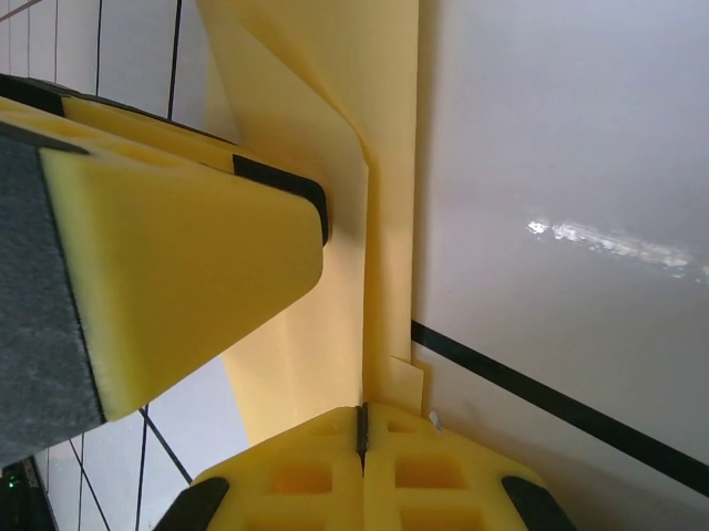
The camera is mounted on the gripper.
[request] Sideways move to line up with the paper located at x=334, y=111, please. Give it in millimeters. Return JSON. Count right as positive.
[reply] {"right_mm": -7}
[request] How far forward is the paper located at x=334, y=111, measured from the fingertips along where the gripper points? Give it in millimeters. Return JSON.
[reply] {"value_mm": 34}
